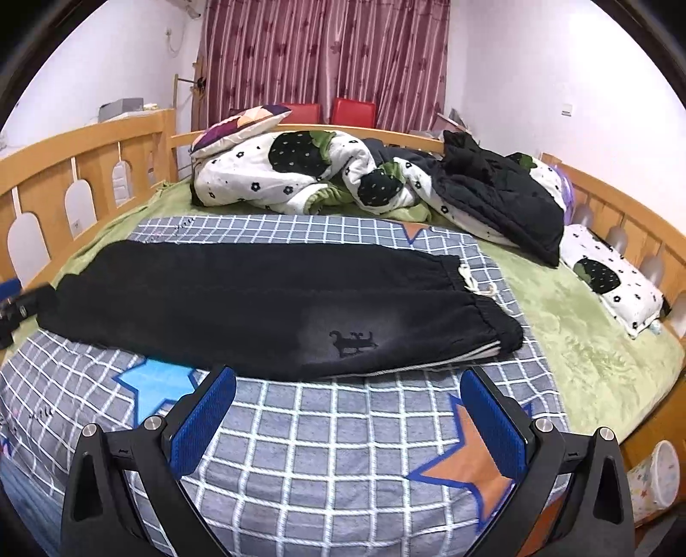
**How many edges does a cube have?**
Twelve

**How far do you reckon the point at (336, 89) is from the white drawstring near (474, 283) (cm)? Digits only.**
224.4

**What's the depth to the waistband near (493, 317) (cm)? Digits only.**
38.1

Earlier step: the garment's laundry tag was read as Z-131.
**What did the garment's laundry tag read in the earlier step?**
Z-131

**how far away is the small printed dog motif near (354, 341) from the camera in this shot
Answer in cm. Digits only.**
35.4

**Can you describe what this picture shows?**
A gripper is held over a bed where a dark garment lies flat on a checked sheet, with rumpled bedding and pillows behind it and patterned curtains at the back of the room.

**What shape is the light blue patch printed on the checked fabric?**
A star

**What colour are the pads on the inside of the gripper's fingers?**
Blue

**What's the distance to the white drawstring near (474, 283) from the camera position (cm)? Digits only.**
47.7

